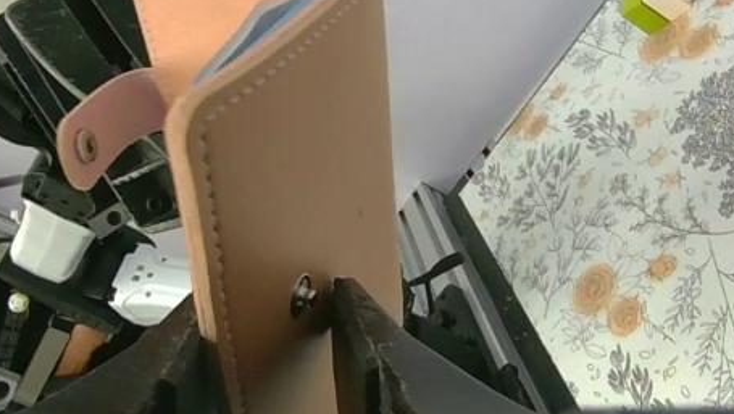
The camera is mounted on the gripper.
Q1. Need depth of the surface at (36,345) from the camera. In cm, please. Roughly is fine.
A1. 88 cm, roughly.

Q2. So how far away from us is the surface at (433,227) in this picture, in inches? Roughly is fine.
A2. Looks like 31 in.

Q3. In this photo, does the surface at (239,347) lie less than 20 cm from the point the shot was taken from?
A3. Yes

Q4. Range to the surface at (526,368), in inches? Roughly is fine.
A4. Its depth is about 21 in.

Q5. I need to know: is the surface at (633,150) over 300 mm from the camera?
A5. Yes

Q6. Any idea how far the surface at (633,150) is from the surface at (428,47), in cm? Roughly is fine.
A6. Best guess: 30 cm.

